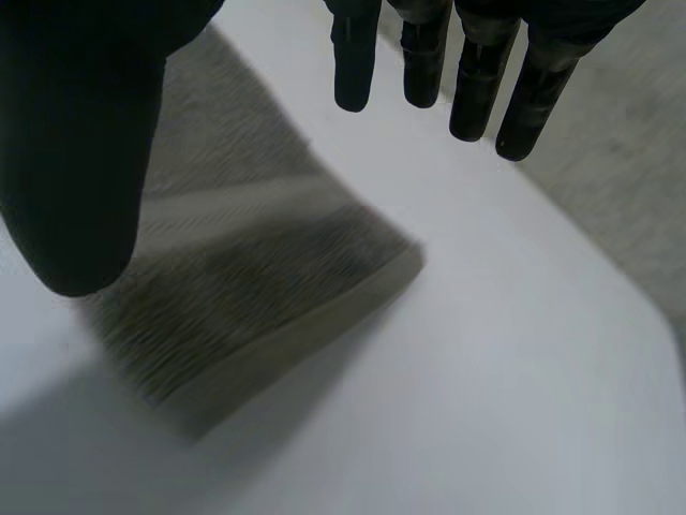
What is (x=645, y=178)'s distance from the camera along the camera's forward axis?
55.6cm

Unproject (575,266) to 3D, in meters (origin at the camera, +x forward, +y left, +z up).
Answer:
(0.532, -0.299, -0.016)

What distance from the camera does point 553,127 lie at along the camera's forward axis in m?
0.591

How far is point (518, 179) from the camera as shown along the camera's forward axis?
60.9 cm

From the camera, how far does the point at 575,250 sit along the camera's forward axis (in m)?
0.565

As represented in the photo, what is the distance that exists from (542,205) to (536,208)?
0.029m

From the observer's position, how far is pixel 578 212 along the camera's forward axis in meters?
0.612

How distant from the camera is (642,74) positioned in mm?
520

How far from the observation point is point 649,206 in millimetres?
564

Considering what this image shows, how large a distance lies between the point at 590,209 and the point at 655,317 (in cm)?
17.3

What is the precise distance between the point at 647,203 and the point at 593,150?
0.329 ft

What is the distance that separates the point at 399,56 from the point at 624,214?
0.396 meters

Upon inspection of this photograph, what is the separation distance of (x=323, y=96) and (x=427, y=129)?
15.8 cm

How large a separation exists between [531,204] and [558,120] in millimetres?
125

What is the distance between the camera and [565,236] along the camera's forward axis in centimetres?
57.9

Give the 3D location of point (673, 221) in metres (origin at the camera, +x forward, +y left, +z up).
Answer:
(0.556, -0.444, 0.043)

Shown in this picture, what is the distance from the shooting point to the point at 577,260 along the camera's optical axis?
1.801ft

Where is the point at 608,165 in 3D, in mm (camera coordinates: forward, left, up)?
(572, -368, 121)
